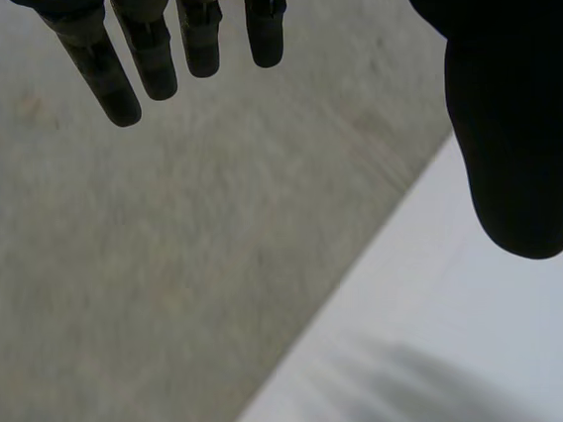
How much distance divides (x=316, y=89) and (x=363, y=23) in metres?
0.129

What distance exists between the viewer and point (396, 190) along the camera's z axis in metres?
0.556

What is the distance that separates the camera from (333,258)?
52.2 centimetres

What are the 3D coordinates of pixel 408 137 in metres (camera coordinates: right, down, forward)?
(0.185, -0.108, 0.567)

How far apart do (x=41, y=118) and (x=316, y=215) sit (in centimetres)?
34.2

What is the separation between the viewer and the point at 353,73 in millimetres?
546

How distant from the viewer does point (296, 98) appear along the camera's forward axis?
0.520 metres

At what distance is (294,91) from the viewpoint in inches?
20.45

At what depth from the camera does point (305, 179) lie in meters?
0.519

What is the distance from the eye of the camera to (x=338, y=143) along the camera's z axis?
535 millimetres

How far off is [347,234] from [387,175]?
0.342ft

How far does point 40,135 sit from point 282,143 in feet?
0.917

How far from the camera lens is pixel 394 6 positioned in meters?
0.573

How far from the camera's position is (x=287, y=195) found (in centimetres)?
51.0

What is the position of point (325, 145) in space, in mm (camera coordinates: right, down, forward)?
(60, -90, 529)

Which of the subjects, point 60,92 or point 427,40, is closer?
point 60,92

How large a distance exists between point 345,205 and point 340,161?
6.0cm

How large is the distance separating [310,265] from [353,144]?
7.03 inches

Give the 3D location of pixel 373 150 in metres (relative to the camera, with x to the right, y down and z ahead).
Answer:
(0.129, -0.086, 0.549)
